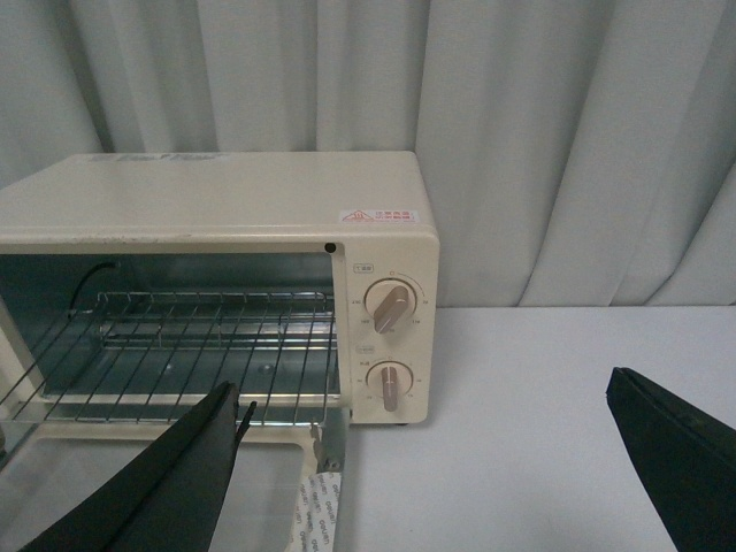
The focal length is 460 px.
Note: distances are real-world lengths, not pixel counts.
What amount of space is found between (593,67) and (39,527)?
23.05 inches

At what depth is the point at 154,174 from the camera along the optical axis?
405mm

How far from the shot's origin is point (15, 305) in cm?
35.2

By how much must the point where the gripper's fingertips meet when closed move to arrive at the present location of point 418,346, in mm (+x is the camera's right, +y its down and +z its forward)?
(29, 26, 241)

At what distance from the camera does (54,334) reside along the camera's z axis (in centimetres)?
39.5

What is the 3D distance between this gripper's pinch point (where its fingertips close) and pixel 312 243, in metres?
0.21

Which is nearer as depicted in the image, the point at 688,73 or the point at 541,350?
the point at 688,73

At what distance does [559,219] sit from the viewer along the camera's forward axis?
0.49 m

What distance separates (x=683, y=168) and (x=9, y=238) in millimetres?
586

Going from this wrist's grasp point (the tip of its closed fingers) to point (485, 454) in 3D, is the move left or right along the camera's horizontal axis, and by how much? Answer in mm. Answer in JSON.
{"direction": "right", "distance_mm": 92}

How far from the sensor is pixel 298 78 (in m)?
0.43

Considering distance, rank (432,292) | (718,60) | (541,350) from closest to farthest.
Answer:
(432,292) → (718,60) → (541,350)

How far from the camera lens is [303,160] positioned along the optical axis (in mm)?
438

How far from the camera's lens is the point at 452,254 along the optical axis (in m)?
0.53

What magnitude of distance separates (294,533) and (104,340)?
0.917ft

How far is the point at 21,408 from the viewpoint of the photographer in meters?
0.37

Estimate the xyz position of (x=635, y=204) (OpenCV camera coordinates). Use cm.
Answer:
(27.3, -7.9, 46.5)

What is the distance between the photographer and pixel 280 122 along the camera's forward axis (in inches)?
17.54

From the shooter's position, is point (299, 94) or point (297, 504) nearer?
point (297, 504)

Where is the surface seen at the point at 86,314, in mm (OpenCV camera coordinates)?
(-273, 32, 440)

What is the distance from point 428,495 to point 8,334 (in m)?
0.34

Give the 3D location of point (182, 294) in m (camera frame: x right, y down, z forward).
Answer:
(-0.203, 0.015, 0.499)

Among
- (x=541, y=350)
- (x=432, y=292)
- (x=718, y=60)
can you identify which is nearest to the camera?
(x=432, y=292)

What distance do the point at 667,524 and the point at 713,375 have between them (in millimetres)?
498

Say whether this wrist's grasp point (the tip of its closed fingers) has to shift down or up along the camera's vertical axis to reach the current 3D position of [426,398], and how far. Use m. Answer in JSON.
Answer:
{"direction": "down", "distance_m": 0.073}

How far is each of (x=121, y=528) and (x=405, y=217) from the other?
0.889 ft
